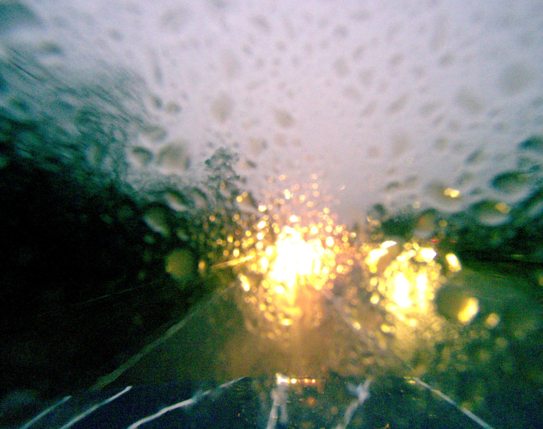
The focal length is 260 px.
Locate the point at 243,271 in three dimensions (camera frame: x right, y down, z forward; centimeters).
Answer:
(-180, 365, 1610)

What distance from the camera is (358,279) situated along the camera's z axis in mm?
10923

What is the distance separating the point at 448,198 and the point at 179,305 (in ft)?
22.8

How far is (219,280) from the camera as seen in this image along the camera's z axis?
12171mm

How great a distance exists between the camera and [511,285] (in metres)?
8.47

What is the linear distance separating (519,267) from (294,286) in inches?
376

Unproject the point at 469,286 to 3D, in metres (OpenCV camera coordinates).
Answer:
(6.84, 2.51, 8.42)

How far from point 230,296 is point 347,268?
996 centimetres

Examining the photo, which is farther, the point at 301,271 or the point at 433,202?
the point at 301,271

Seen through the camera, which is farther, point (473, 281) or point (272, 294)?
point (473, 281)

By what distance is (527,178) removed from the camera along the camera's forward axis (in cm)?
4963

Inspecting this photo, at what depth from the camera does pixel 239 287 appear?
1013cm

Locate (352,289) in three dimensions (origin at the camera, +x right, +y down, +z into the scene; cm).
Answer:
(289, 270, 889)

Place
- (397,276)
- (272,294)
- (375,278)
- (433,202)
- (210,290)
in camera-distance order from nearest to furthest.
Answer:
(433,202) < (272,294) < (210,290) < (375,278) < (397,276)

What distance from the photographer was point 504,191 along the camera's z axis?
156 ft

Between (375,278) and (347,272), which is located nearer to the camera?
(375,278)

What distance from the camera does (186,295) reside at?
8295 mm

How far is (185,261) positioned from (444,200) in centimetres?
2928

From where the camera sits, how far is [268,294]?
839 cm

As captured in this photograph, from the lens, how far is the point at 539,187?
1706 inches

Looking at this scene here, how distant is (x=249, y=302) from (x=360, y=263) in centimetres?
1403

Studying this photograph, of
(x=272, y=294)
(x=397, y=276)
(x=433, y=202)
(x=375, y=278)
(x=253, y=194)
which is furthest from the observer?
(x=253, y=194)

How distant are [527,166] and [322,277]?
195ft
